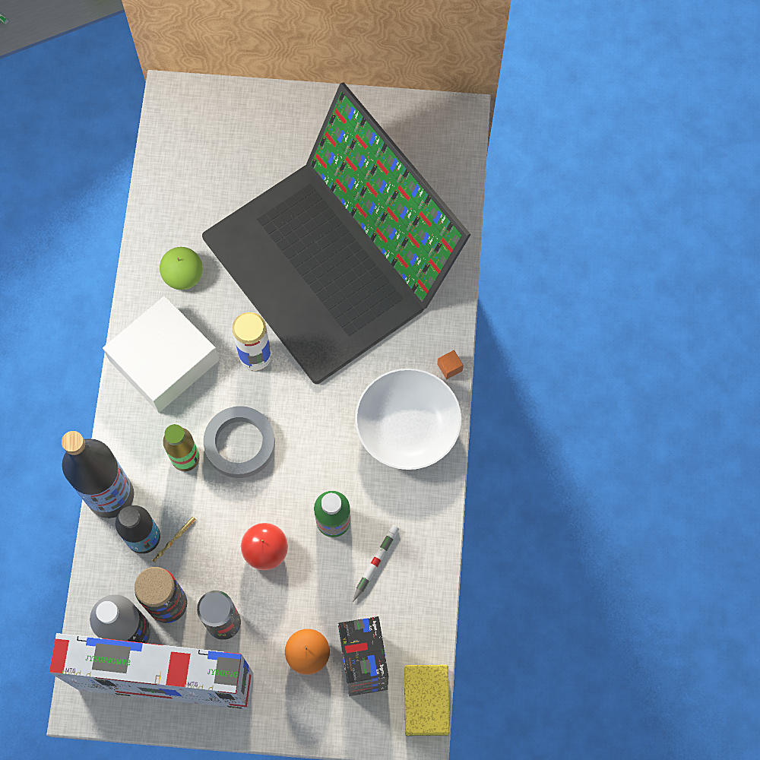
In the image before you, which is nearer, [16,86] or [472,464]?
[472,464]

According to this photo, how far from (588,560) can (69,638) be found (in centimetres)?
142.4

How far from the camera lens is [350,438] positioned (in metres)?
2.305

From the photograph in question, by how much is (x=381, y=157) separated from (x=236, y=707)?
0.887 m

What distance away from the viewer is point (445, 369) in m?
2.311

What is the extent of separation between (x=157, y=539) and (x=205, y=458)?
15.3cm

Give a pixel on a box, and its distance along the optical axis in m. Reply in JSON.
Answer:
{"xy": [363, 656], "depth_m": 2.031}

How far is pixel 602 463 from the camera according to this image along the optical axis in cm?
317.8

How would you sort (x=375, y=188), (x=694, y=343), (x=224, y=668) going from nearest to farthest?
1. (x=224, y=668)
2. (x=375, y=188)
3. (x=694, y=343)

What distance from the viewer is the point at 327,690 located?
7.138ft

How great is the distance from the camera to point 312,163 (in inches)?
95.85

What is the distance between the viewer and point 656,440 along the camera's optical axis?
10.484 feet

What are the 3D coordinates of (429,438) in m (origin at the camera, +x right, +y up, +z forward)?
(0.079, -0.095, 2.301)

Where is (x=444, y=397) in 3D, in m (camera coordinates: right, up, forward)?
(0.103, -0.028, 2.303)

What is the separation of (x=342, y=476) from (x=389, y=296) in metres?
0.315

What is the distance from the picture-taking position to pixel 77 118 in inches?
135.98

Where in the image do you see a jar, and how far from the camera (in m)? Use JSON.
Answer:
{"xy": [160, 594], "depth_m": 2.073}

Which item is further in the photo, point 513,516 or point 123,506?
point 513,516

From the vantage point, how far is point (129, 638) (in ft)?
6.862
